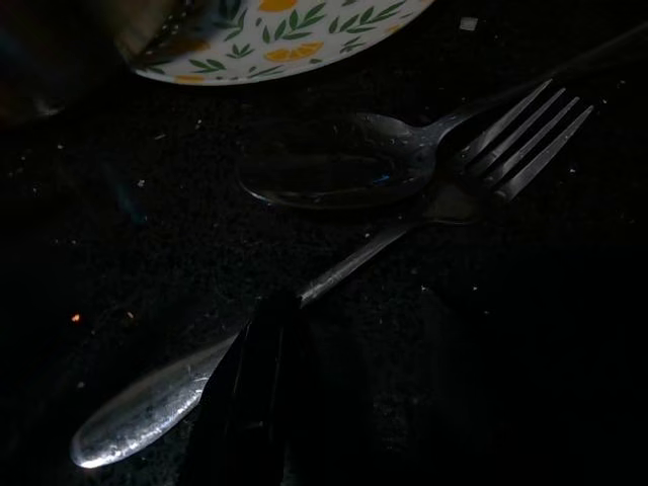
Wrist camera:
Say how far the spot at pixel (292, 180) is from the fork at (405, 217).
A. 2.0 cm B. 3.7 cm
B.
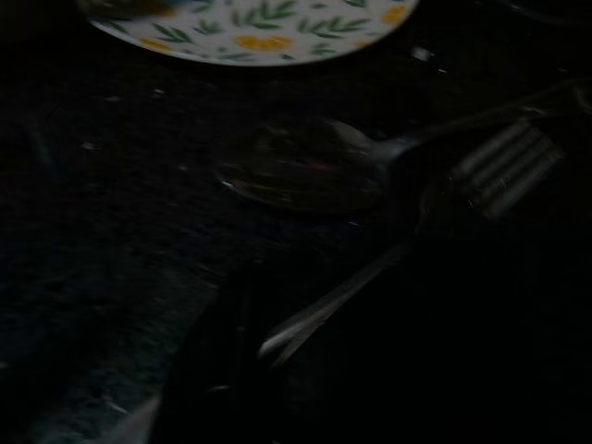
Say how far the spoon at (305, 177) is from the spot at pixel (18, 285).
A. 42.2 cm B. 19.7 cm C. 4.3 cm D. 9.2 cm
D.
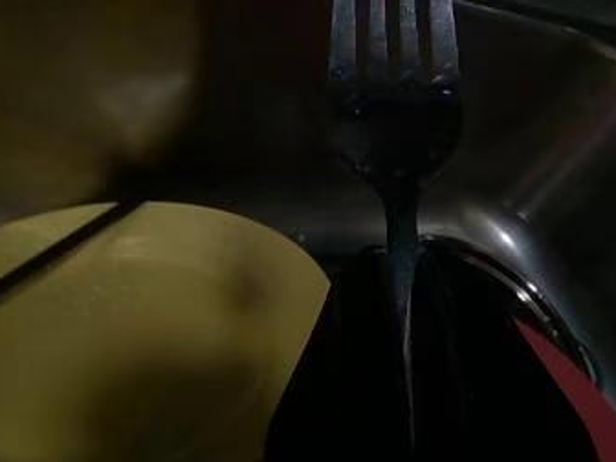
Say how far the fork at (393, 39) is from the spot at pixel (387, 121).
1.9 cm
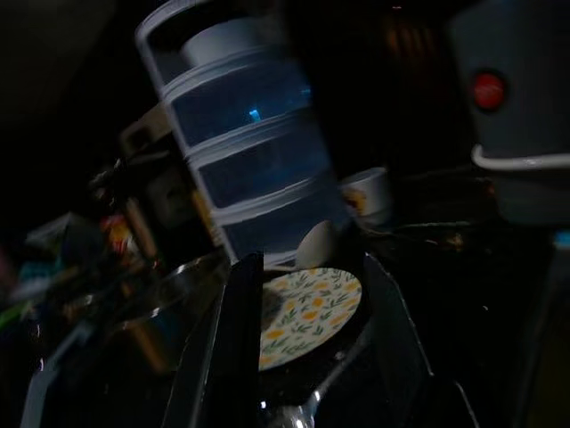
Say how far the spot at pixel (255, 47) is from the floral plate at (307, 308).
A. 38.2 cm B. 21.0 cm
A.
